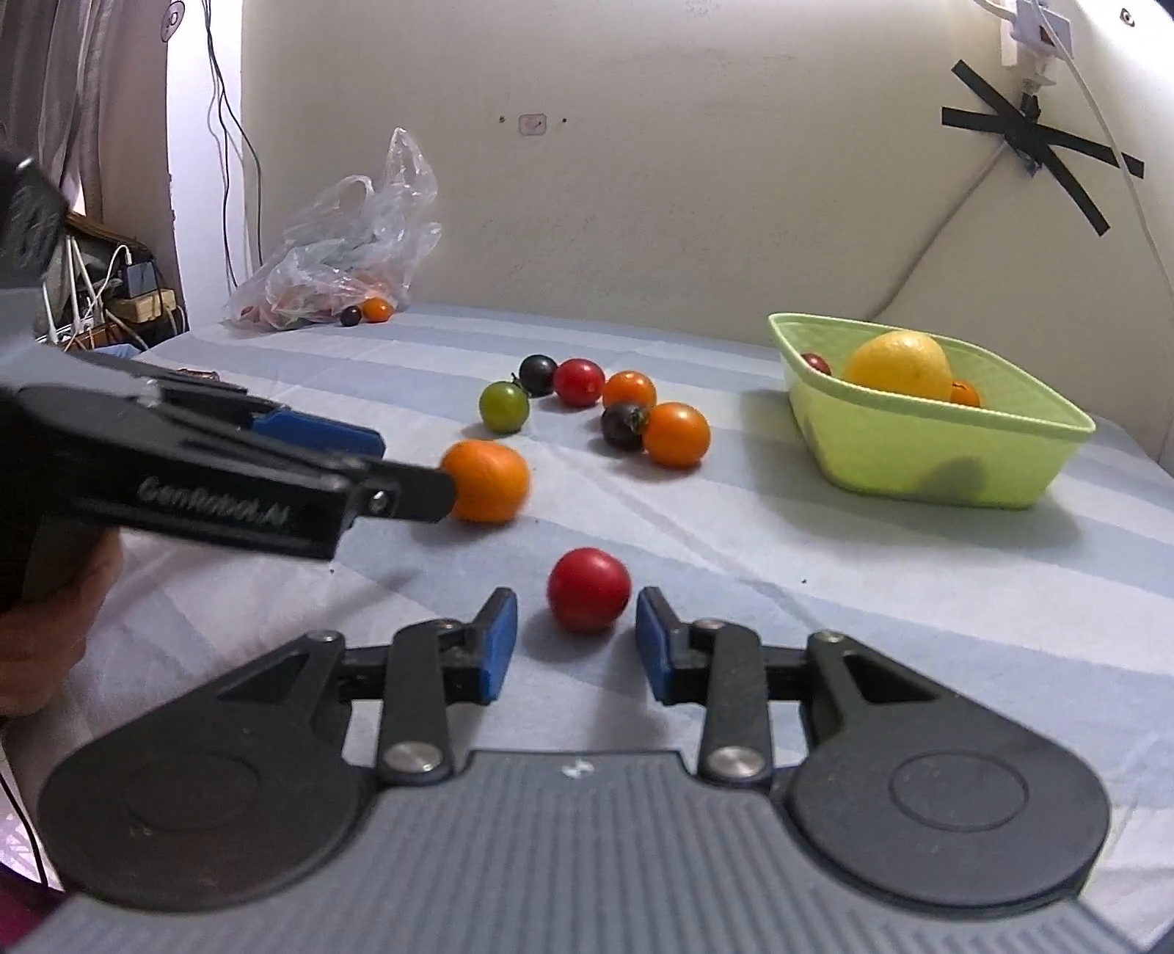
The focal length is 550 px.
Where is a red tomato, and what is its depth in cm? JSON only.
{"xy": [589, 589], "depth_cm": 14.5}
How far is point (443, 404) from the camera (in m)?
0.325
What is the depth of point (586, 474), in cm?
24.8
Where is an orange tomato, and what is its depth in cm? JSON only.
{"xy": [378, 309], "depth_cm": 55.4}
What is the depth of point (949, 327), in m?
0.406
